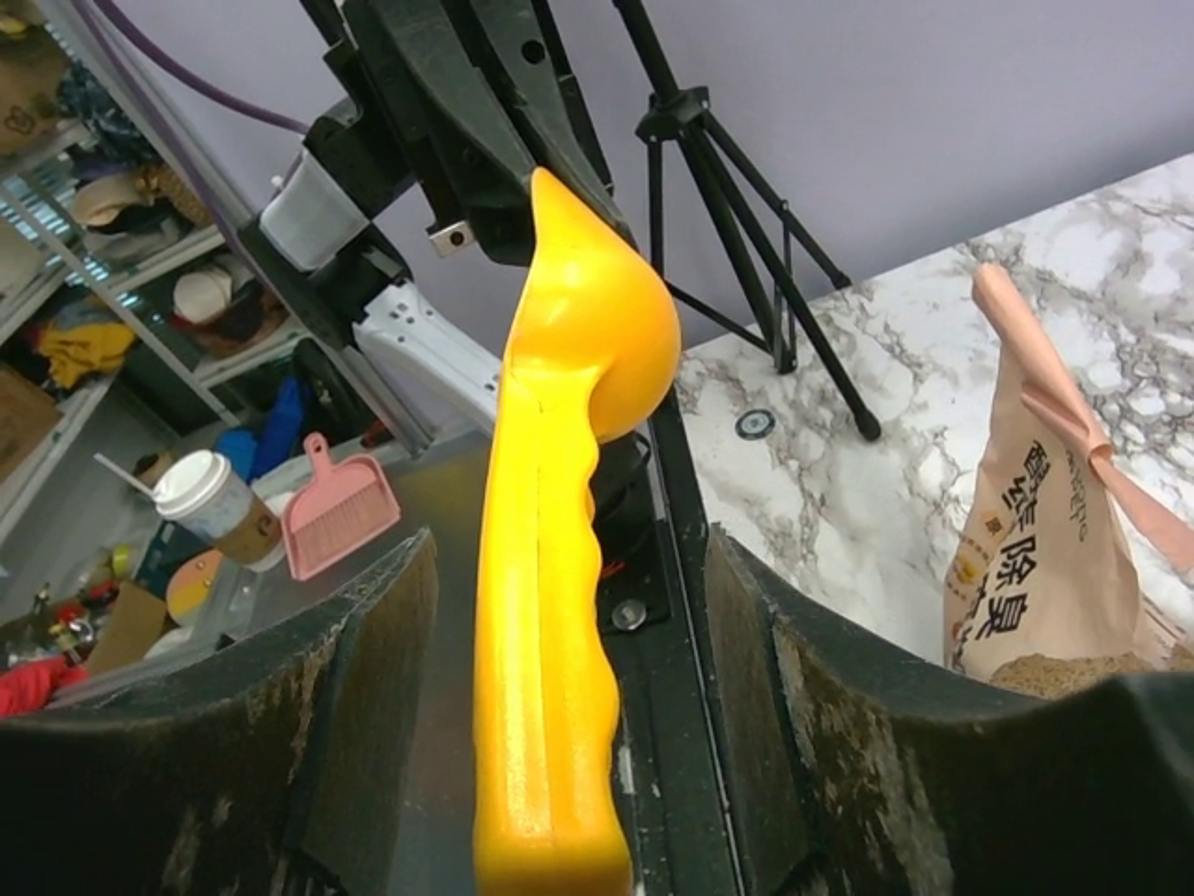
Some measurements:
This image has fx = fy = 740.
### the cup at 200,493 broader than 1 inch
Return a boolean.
true

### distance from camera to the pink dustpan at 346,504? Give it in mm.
approx. 881 millimeters

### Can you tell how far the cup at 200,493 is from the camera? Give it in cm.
approx. 79.4 centimeters

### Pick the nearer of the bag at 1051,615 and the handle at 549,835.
the handle

